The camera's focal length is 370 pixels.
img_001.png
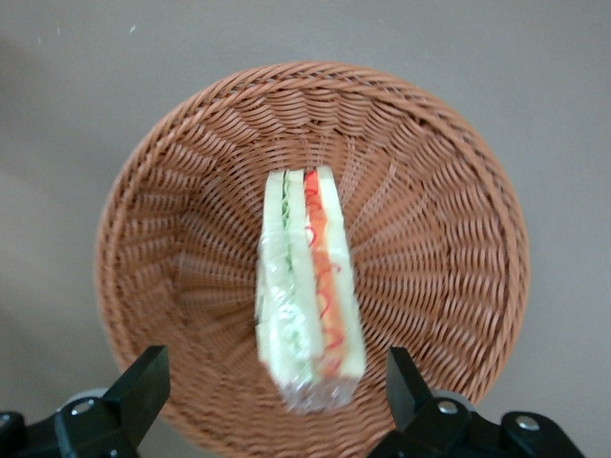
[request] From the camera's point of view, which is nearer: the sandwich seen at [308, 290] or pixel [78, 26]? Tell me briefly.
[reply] It's the sandwich seen at [308, 290].
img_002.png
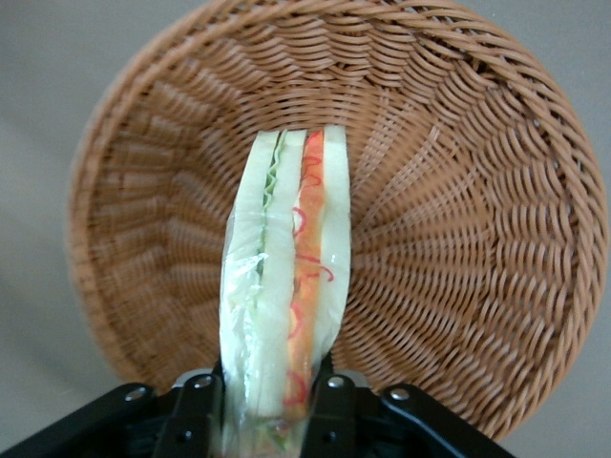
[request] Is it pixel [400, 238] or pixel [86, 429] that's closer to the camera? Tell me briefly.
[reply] Pretty sure it's pixel [86, 429].
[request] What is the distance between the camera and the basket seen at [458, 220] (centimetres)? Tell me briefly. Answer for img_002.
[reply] Depth: 22.8 centimeters.
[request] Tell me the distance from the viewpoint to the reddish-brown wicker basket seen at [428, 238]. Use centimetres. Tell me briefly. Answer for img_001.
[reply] It's roughly 28.5 centimeters from the lens.
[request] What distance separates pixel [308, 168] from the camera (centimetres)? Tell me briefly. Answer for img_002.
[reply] Estimated at 16.1 centimeters.
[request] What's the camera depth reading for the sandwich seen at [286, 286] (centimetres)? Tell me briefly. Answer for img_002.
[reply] 13.4 centimeters or so.
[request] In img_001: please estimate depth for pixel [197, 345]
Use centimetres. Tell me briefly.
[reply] Looks like 29.9 centimeters.
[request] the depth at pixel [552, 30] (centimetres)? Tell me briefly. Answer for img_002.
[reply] Depth: 20.8 centimeters.
